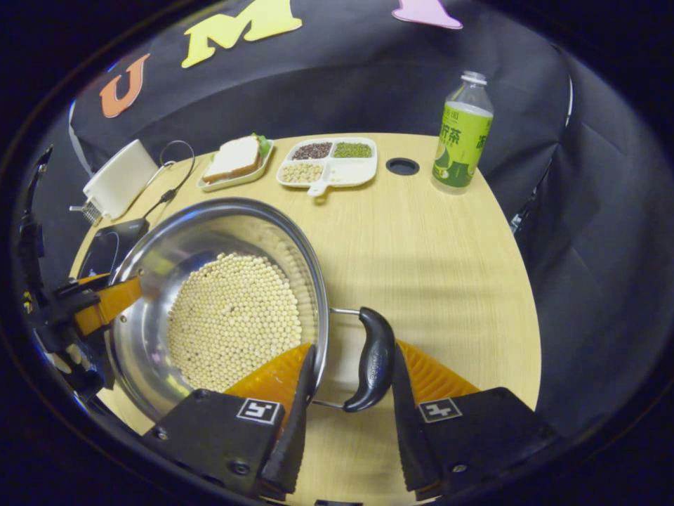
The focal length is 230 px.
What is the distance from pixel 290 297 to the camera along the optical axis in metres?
0.214

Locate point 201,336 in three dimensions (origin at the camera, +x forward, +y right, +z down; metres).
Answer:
(0.201, -0.151, 0.102)

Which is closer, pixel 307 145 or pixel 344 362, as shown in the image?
pixel 344 362

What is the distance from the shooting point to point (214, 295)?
0.750ft

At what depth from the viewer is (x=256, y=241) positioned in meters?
0.227

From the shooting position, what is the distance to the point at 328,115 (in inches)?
19.82

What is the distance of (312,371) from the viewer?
0.356 feet

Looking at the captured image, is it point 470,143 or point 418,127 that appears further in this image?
point 418,127

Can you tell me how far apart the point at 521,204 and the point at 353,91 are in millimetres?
732

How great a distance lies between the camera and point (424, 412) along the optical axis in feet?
0.186

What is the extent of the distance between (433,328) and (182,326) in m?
0.277

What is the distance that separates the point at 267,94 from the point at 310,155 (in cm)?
31.8

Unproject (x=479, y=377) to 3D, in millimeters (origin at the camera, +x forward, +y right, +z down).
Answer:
(152, 134, 134)

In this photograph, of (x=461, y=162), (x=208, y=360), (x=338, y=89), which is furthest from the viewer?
(x=338, y=89)

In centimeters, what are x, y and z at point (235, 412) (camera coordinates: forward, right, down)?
(5.6, -3.8, 6.4)

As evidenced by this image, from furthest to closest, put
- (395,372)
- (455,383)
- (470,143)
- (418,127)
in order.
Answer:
(418,127)
(470,143)
(395,372)
(455,383)

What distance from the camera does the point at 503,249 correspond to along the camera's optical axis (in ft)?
0.753

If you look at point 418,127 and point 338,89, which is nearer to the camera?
point 338,89

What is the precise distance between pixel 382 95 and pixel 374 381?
639 mm

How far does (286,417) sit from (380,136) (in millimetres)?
515

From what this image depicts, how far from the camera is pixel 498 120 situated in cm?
39.2

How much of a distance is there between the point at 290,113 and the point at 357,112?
181mm

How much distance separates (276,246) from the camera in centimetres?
21.2
